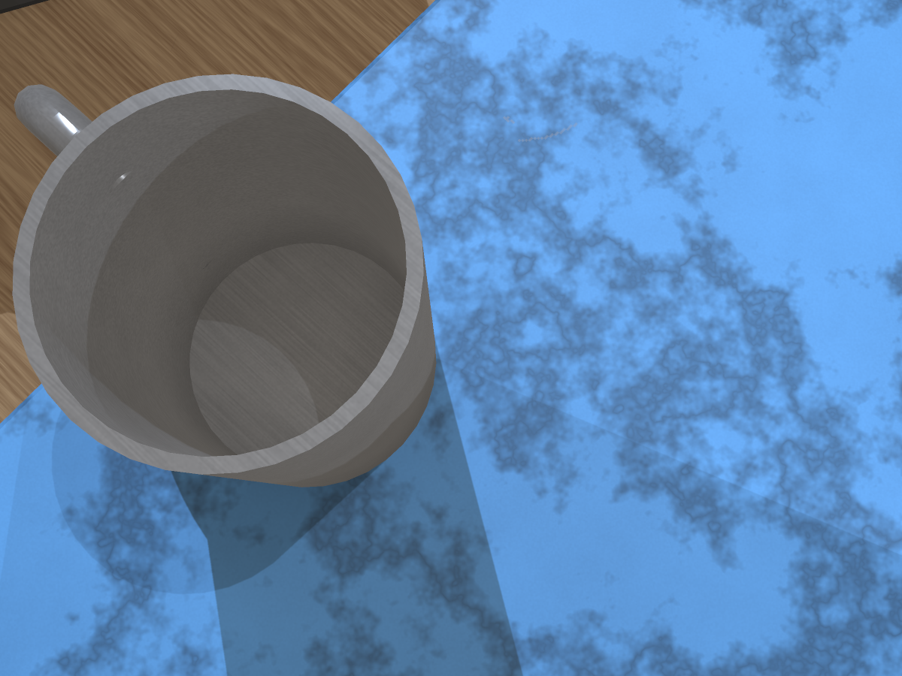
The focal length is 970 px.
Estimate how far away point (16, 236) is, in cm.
125.9
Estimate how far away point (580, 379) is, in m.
0.28
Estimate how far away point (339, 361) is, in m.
0.28
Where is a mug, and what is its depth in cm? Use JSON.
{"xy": [225, 282], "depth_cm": 27.9}
